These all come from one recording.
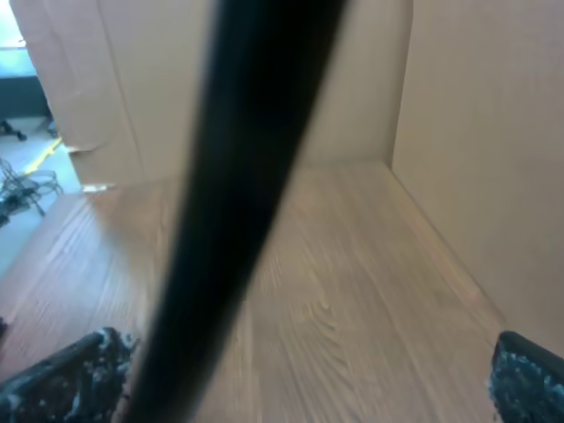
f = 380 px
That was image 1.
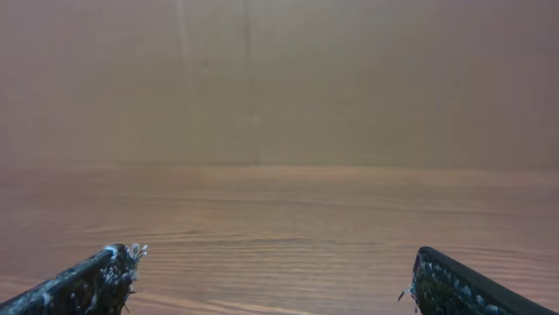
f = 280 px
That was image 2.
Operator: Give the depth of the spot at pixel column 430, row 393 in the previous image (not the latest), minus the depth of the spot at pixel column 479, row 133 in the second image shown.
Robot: -3.6 in.
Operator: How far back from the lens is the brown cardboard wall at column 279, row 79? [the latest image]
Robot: 23.3 in.
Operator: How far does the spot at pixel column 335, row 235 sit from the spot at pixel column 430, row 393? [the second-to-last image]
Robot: 13.7 in.
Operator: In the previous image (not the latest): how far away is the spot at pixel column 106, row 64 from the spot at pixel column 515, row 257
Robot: 33.1 in.
